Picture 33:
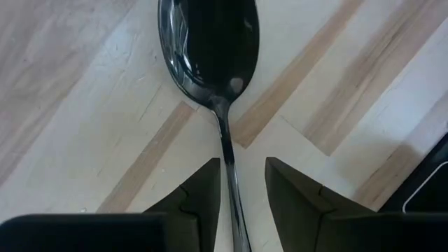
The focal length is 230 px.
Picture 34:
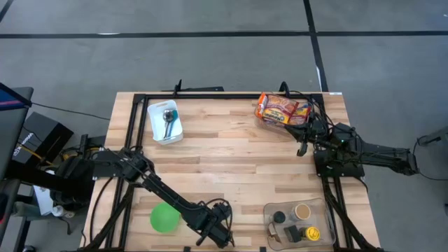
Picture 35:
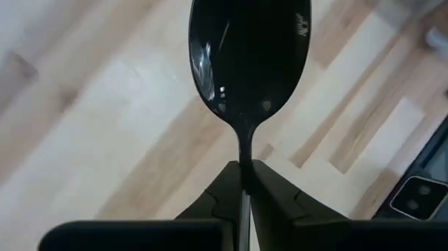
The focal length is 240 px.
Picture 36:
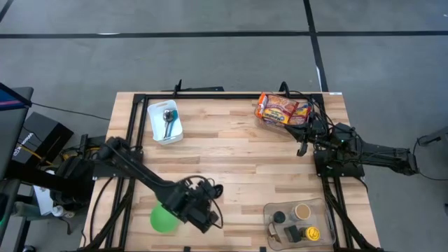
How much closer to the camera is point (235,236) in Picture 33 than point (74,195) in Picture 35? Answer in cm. 10.3 centimeters
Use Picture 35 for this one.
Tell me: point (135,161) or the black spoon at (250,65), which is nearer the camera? the black spoon at (250,65)
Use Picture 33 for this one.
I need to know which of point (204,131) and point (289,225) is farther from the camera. point (204,131)
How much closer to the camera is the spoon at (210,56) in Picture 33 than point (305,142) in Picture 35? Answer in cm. 15.0 centimeters
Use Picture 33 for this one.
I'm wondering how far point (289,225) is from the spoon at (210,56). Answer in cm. ~7.7 centimeters
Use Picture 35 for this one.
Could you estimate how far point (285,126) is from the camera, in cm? ~25.3 centimeters
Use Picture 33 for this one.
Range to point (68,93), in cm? ~10.5 centimeters
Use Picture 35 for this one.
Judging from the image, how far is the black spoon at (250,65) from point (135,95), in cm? ~17.9 centimeters
